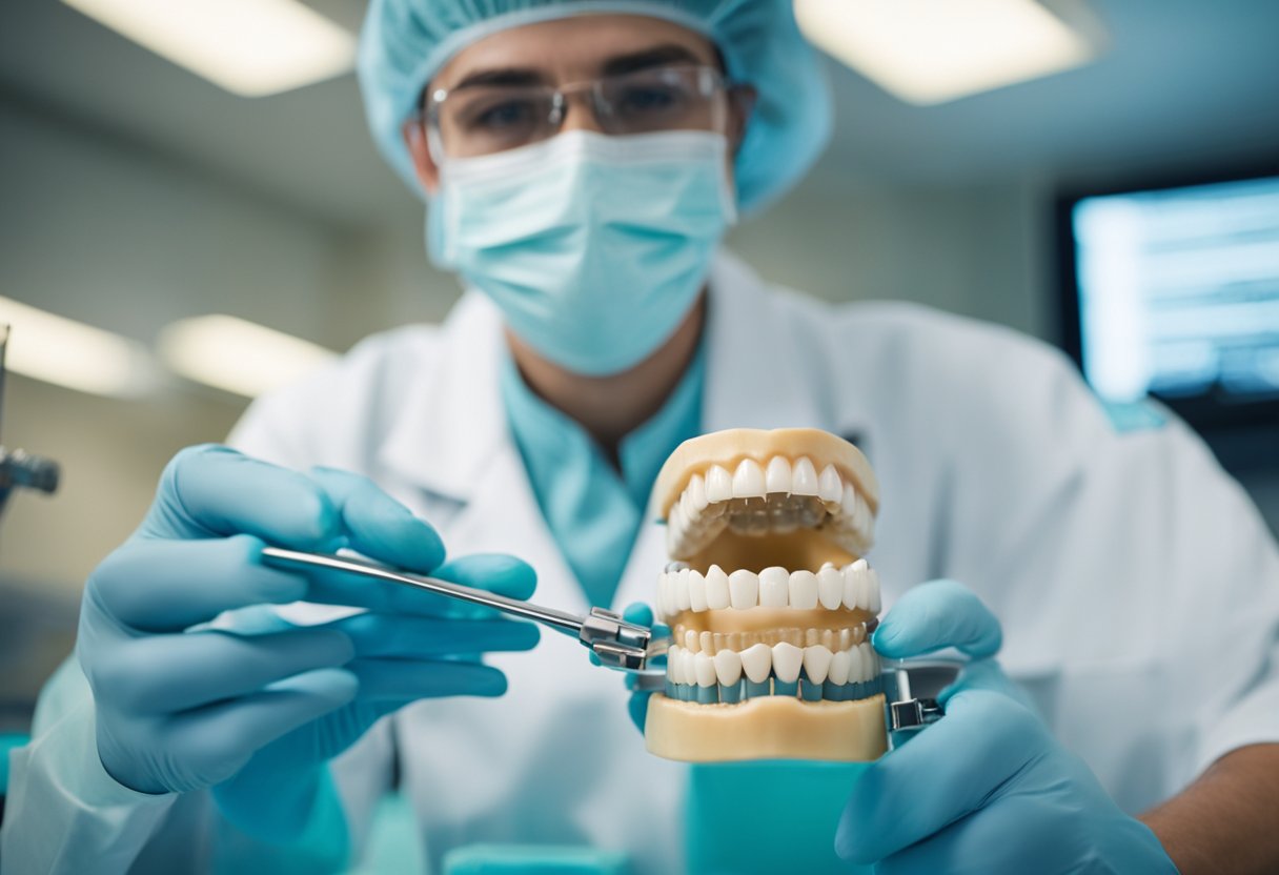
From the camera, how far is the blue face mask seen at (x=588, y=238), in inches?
Around 24 inches
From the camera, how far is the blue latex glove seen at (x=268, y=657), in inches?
Around 20 inches
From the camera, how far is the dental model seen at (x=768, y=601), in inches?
Around 18 inches
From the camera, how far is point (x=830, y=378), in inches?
Around 29 inches
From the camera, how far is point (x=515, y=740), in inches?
Around 25 inches
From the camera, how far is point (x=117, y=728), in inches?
Around 20 inches
